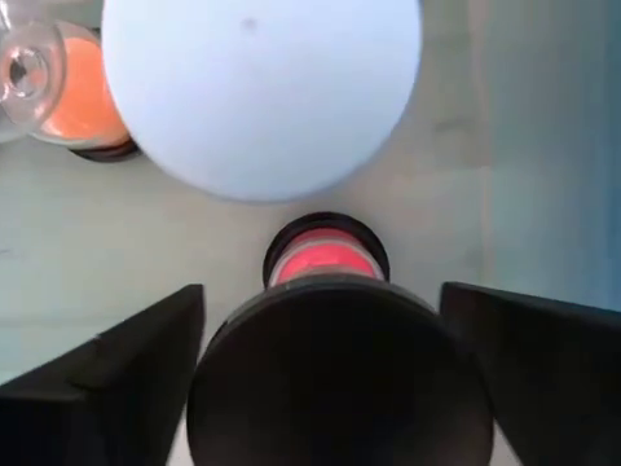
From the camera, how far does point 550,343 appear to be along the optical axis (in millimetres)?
73

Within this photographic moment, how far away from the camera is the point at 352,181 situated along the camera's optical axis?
15.9 centimetres

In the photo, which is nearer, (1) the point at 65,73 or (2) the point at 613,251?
(1) the point at 65,73

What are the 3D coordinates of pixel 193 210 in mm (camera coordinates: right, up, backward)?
(-45, 9, -159)

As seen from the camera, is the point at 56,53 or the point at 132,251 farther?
the point at 132,251

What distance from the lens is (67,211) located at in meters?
0.158

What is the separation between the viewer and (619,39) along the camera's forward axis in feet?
0.502

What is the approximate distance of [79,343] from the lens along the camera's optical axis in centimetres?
16.8

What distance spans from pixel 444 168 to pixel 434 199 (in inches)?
0.48

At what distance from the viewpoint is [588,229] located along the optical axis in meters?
0.165

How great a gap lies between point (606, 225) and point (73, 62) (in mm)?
185

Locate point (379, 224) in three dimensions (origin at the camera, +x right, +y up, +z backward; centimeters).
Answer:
(2.6, 0.3, -16.2)

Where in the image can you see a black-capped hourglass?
(326, 376)

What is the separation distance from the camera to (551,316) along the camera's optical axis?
0.259 ft

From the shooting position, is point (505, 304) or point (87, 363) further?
point (505, 304)

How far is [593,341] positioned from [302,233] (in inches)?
4.07

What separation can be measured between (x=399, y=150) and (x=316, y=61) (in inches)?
4.17

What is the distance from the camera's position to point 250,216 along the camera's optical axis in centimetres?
16.0
